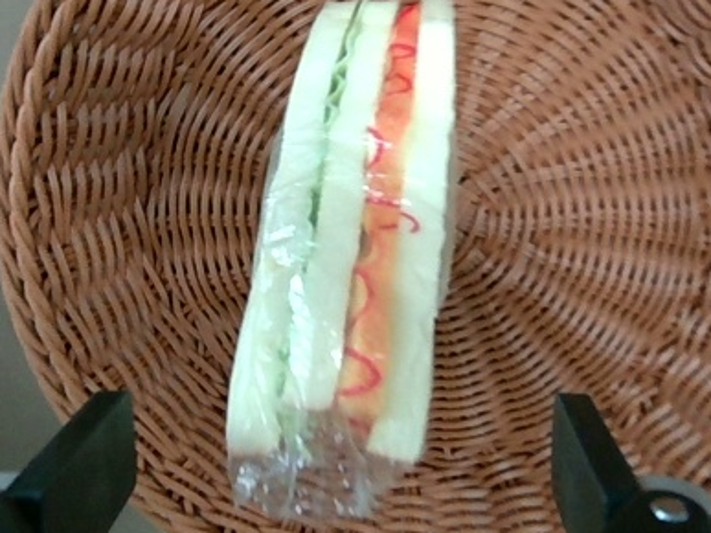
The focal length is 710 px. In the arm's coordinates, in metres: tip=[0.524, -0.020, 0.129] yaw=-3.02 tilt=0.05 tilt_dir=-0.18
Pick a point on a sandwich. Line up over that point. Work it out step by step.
Sandwich: pixel (351, 261)
Going straight down, the gripper lands at: (351, 395)
Gap right in the image ≈ -0.002 m
Gap up in the image ≈ 0.026 m
Image right, in the arm's axes = (cos(yaw), sin(yaw)) = (cos(-3.02), sin(-3.02)) = (-0.993, -0.121)
Image up, in the arm's axes = (-sin(yaw), cos(yaw)) = (0.121, -0.993)
Move = gap right × image right + gap up × image up = -0.002 × (-0.993, -0.121) + 0.026 × (0.121, -0.993) = (0.005, -0.026) m
Goal = tip + move = (0.524, -0.020) + (0.005, -0.026) = (0.529, -0.046) m
Distance to move = √(0.005² + (-0.026)²) = 0.026 m
Lined up already (within 0.02 m)? 0.026 ≥ 0.02, so no
